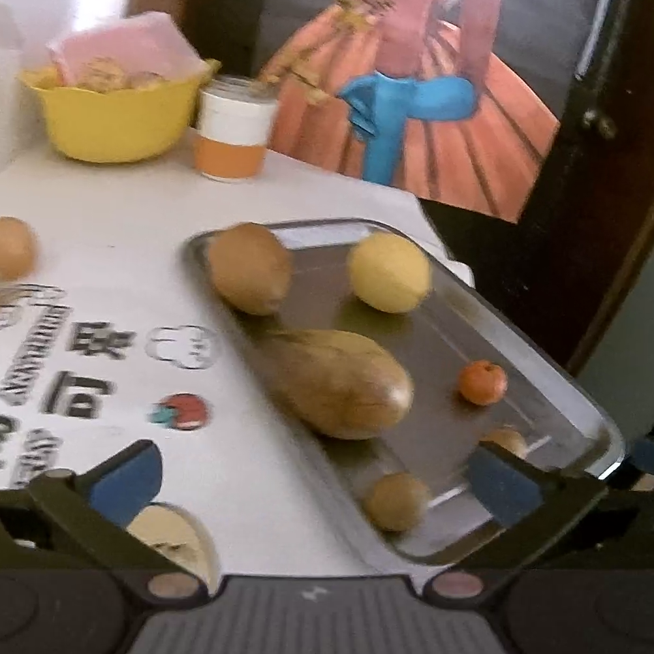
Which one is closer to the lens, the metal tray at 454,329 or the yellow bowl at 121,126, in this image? metal tray
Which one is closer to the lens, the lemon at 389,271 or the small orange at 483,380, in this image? small orange
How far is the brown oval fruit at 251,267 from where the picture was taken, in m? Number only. 0.298
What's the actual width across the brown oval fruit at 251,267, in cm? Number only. 5.3
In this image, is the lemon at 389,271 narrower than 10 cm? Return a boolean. True
